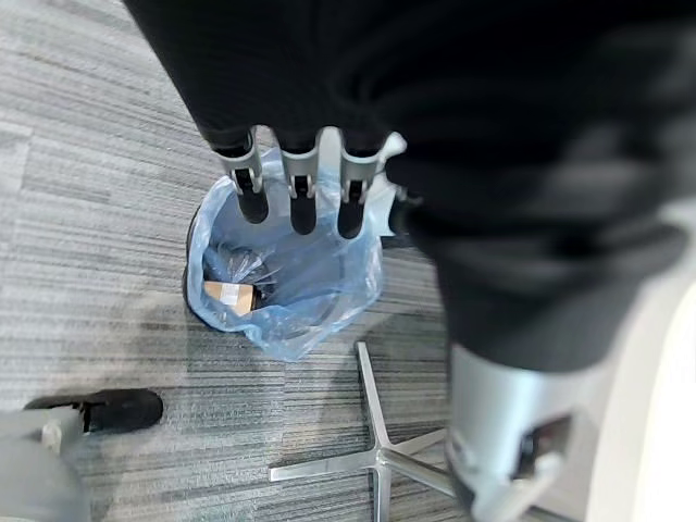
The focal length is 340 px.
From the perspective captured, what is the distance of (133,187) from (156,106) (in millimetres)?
161

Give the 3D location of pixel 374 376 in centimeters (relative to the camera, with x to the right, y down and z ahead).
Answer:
(4.4, 21.9, 77.8)

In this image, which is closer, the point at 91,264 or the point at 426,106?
the point at 426,106

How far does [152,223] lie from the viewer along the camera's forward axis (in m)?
0.59

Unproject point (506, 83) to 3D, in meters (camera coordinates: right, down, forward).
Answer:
(0.019, -0.025, 0.043)

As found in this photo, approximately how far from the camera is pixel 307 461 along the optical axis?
2.212 feet

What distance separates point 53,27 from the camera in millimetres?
556

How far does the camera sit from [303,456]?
67.2cm

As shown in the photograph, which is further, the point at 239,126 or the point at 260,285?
the point at 260,285

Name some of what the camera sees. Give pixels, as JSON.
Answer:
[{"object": "small bin", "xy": [285, 277]}]

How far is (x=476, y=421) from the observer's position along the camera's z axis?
0.220ft

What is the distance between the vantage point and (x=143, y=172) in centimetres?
59.1

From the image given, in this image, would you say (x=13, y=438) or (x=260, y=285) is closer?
(x=13, y=438)

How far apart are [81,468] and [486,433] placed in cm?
66.2

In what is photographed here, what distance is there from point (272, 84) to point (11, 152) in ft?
2.27

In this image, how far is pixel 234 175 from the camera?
150mm

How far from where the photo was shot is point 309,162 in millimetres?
142

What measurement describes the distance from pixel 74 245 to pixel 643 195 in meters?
0.68
